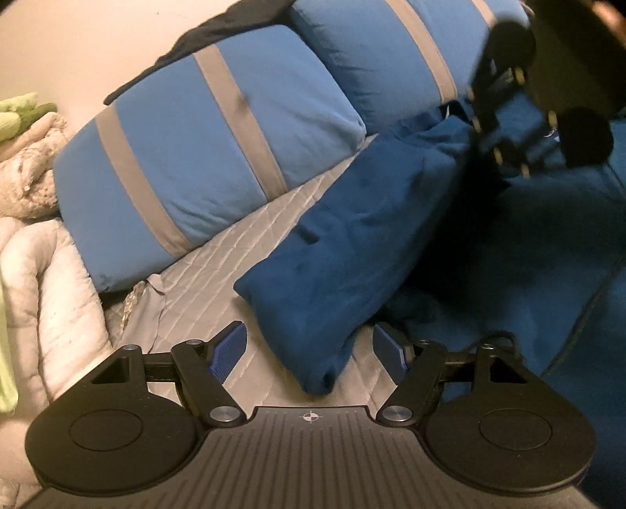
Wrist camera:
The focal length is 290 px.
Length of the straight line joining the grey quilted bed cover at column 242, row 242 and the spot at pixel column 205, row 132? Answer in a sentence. Going straight from the grey quilted bed cover at column 242, row 242 to the spot at pixel column 205, row 132 covers 18.6 centimeters.
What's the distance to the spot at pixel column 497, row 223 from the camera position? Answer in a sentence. From the viewpoint of this photo, the spot at pixel column 497, row 223 is 20.6 centimeters away.
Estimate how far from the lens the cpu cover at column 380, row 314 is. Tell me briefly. I can't find the cpu cover in this picture.
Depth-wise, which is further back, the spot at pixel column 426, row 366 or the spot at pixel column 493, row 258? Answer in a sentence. When the spot at pixel column 426, row 366 and the spot at pixel column 493, row 258 are compared by camera distance, the farther is the spot at pixel column 493, row 258.
